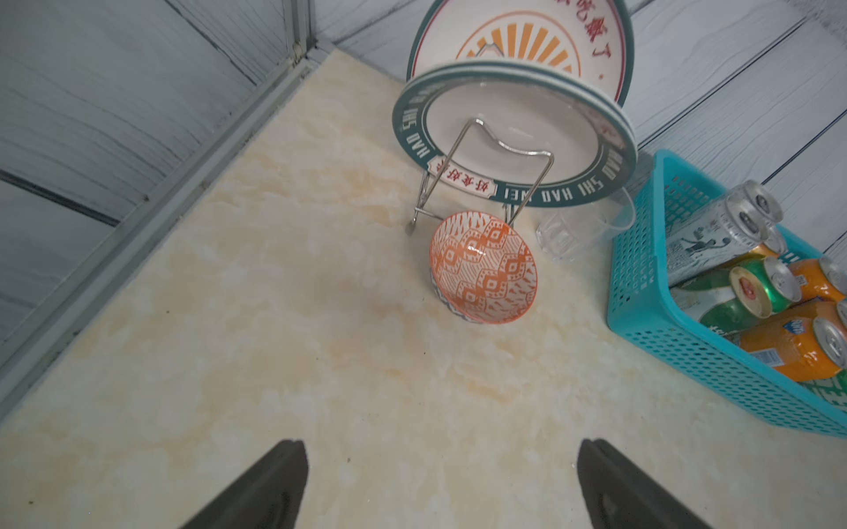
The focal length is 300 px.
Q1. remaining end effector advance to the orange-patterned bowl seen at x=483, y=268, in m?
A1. 0.244

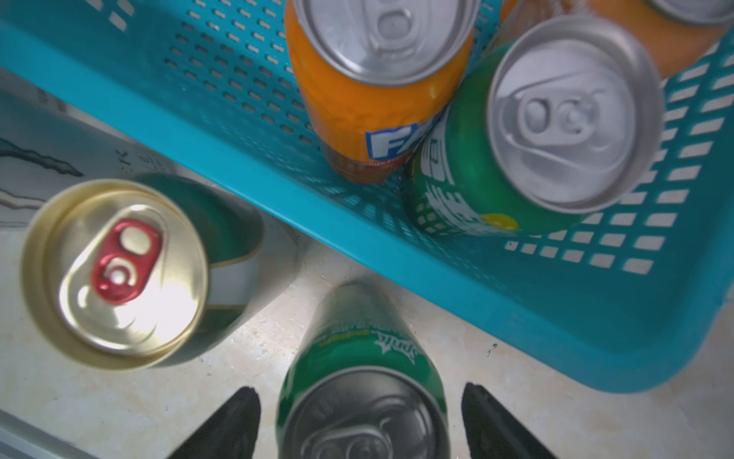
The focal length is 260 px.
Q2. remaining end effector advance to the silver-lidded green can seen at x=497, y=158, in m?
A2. 0.015

